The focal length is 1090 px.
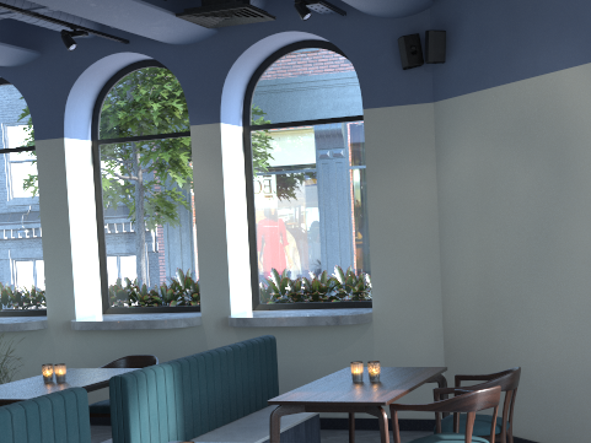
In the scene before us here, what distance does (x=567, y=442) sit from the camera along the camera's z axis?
293 inches

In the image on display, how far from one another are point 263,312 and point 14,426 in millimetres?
4874

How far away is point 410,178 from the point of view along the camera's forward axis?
8960mm

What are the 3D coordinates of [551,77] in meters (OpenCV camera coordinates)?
(1.73, -0.97, 7.50)

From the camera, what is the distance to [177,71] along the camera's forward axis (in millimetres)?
9710

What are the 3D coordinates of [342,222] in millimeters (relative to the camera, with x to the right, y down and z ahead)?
(413, 14, 9694)

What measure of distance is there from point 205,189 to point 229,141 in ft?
1.57

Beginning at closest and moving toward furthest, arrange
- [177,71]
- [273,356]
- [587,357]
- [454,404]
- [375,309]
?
[454,404], [587,357], [273,356], [375,309], [177,71]

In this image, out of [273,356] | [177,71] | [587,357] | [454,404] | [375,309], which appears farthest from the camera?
[177,71]

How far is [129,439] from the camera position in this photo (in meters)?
5.93

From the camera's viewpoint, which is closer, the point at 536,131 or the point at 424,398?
the point at 536,131

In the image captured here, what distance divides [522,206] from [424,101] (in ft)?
4.94

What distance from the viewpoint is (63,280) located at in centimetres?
1015

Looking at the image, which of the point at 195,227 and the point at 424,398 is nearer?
the point at 424,398

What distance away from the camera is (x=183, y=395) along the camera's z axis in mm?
6556

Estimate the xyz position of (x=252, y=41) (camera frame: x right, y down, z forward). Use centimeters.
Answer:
(-37, -153, 945)

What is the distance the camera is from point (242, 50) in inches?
374

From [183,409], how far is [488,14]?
3.74 m

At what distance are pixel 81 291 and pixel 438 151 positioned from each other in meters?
3.66

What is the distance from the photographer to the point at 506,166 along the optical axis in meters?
7.99

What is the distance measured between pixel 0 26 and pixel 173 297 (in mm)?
3004

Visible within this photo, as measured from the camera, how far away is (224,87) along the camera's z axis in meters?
9.58

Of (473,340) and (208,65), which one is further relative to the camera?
(208,65)
